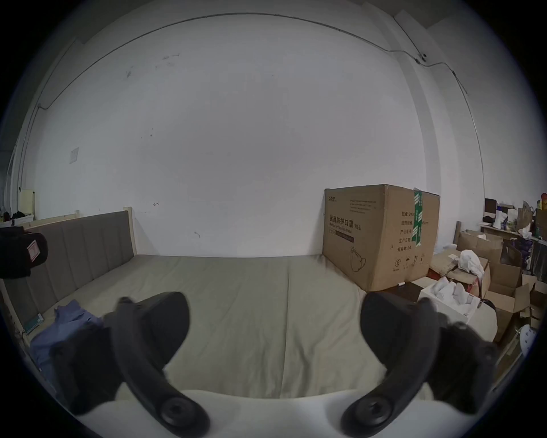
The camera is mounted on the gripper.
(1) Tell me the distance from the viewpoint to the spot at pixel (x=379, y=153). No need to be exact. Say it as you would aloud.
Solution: one hundred fifteen centimetres
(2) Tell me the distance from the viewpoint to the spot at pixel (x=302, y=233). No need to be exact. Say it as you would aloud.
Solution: one hundred seventeen centimetres
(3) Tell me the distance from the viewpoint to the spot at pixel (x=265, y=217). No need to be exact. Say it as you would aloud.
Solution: one hundred twelve centimetres
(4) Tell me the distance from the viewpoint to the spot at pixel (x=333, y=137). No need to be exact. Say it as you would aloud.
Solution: one hundred ten centimetres
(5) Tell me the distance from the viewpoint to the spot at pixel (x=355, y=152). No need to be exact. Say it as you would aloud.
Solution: one hundred thirteen centimetres
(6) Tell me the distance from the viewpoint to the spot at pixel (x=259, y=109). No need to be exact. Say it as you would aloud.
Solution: one hundred one centimetres
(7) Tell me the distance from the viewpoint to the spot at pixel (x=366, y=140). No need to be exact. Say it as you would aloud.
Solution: one hundred twelve centimetres
